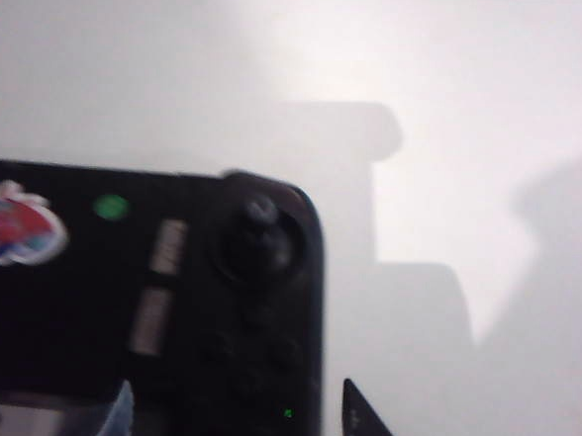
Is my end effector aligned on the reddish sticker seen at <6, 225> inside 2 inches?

no

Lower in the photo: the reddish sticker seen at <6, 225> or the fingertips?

the fingertips

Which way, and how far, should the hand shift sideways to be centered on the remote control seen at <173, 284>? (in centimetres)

2.4 left

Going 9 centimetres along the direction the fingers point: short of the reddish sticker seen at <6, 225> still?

no

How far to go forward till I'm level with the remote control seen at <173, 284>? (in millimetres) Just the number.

43

